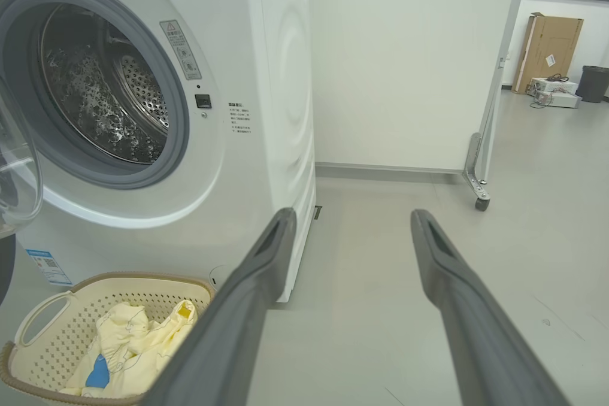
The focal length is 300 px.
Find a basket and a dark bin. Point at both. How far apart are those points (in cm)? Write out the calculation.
Basket: pixel (42, 310), depth ~ 47.7 cm
Dark bin: pixel (594, 82), depth ~ 241.9 cm
Gap across the image ~ 293.6 cm
Depth gap = 241.9 - 47.7 = 194.2 cm
Straight-line distance = sqrt(gap across the image**2 + depth gap**2) = sqrt(293.6**2 + 194.2**2) = 352.0 cm
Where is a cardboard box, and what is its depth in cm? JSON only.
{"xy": [548, 47], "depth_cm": 253.8}
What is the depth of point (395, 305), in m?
0.71
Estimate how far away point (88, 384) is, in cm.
47.5
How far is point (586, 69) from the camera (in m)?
2.46
